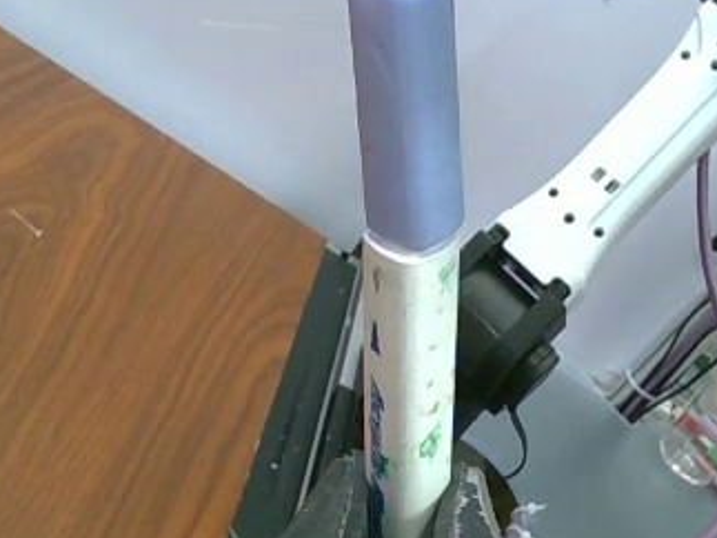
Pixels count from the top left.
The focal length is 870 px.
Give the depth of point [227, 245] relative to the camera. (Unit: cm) Approx. 65.3 cm.
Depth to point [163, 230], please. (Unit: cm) Approx. 61.7 cm.
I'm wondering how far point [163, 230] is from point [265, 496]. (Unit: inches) Approx. 9.1 in.
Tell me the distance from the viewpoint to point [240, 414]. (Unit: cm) Approx. 50.2 cm.
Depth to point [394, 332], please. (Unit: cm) Approx. 11.2 cm.
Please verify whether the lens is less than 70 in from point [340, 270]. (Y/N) Y.
